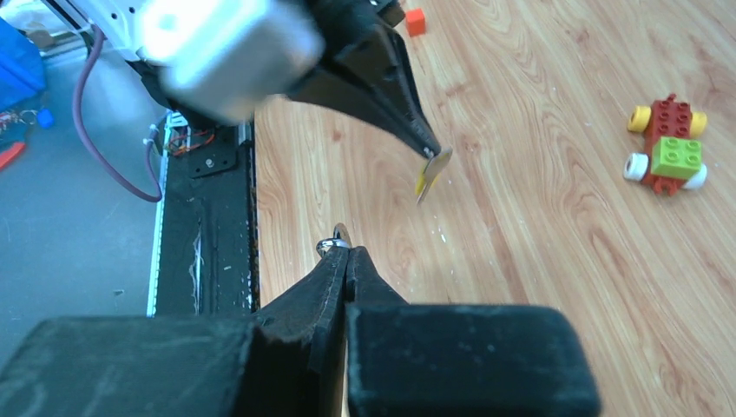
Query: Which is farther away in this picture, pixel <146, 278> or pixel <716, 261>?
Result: pixel <146, 278>
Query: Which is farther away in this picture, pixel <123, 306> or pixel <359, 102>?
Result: pixel <123, 306>
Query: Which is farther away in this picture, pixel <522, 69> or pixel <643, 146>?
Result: pixel <522, 69>
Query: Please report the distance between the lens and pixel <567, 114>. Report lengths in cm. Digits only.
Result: 44.1
